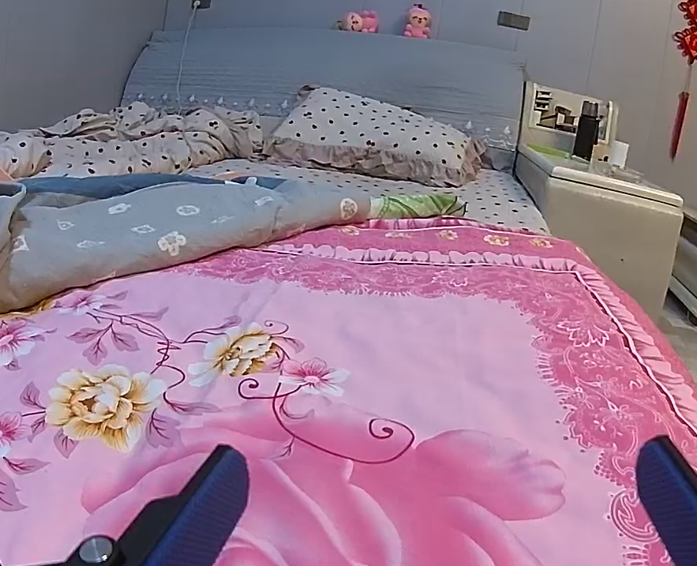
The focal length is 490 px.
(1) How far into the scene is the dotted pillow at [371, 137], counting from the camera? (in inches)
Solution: around 68.9 in
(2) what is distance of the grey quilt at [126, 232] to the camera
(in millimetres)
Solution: around 700 mm
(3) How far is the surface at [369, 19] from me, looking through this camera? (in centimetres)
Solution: around 222.4 cm
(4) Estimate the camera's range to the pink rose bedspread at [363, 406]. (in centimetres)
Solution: around 39.3 cm
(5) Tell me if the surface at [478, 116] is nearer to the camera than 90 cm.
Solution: no
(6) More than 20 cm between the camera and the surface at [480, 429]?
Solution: yes
